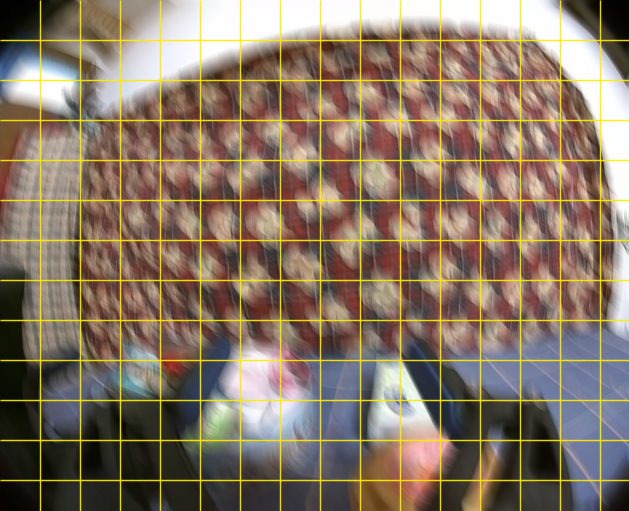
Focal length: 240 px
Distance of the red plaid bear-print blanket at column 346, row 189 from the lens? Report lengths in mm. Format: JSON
{"answer_mm": 395}

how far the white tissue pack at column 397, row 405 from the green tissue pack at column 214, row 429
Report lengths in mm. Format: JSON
{"answer_mm": 178}

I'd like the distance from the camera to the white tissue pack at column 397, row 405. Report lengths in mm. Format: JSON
{"answer_mm": 202}

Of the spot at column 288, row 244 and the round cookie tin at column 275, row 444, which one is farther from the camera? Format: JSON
{"answer": "spot at column 288, row 244"}

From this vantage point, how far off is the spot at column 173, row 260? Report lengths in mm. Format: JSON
{"answer_mm": 473}

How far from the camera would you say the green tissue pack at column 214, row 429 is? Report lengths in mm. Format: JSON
{"answer_mm": 177}

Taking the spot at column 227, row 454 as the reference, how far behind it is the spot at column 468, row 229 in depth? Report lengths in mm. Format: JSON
{"answer_mm": 239}

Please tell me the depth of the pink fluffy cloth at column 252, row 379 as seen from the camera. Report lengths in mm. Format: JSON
{"answer_mm": 255}

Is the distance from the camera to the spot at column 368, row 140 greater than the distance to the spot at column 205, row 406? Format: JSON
{"answer": true}

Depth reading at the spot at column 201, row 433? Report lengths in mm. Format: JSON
{"answer_mm": 172}

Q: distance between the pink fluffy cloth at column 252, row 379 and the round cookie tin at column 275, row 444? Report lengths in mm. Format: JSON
{"answer_mm": 105}

